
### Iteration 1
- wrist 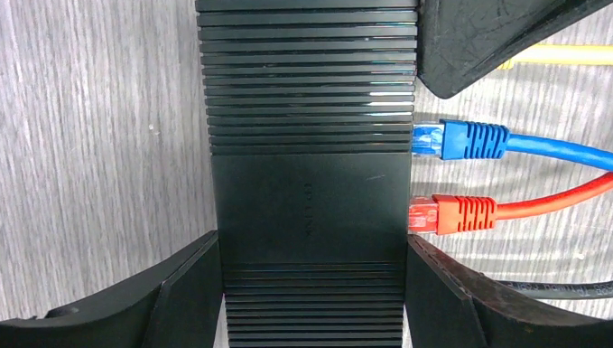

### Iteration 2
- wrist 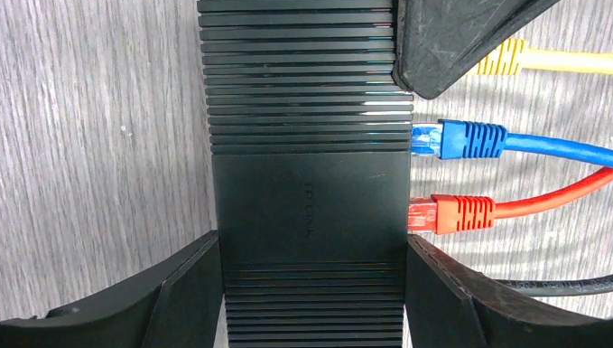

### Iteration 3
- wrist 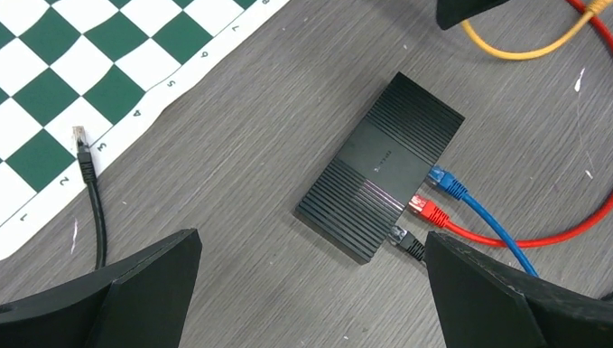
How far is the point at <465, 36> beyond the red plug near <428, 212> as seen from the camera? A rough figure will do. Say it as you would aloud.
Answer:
six centimetres
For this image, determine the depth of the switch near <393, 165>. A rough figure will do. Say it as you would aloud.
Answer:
twenty-nine centimetres
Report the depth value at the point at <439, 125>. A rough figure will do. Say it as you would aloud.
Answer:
thirty centimetres
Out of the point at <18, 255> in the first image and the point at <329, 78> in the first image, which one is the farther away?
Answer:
the point at <18, 255> in the first image
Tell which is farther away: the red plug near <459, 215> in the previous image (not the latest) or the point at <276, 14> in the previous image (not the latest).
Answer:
the red plug near <459, 215> in the previous image (not the latest)
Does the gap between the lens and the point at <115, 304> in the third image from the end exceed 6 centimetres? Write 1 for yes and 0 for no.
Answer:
1
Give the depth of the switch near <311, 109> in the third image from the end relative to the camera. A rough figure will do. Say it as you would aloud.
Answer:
twelve centimetres
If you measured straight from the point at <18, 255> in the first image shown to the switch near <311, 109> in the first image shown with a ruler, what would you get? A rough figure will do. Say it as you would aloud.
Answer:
fourteen centimetres
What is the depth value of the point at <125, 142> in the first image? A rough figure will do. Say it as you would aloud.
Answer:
fifteen centimetres
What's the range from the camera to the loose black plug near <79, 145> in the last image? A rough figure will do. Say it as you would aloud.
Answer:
twenty-nine centimetres
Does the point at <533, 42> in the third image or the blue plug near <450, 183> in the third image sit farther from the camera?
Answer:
the point at <533, 42> in the third image
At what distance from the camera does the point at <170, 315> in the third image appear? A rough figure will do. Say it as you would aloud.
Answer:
twelve centimetres
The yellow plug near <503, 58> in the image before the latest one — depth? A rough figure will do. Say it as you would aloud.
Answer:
twelve centimetres
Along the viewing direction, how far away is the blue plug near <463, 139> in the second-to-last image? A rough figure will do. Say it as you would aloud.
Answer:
thirteen centimetres
